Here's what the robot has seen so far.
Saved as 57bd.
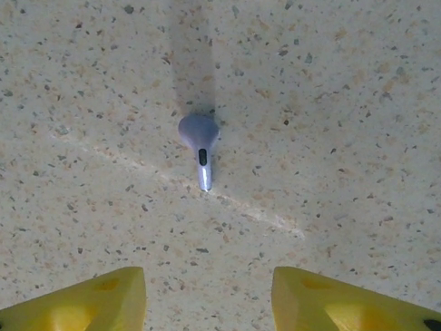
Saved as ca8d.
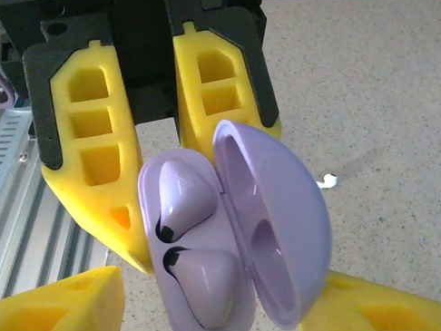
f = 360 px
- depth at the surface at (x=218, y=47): 10.4 centimetres
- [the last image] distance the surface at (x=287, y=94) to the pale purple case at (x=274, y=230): 43.7 centimetres
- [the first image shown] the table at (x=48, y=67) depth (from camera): 14.9 centimetres
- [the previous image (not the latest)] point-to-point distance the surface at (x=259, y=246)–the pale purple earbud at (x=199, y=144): 5.7 centimetres
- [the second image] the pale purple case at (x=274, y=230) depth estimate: 7.1 centimetres
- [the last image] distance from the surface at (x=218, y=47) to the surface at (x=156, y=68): 4.0 centimetres
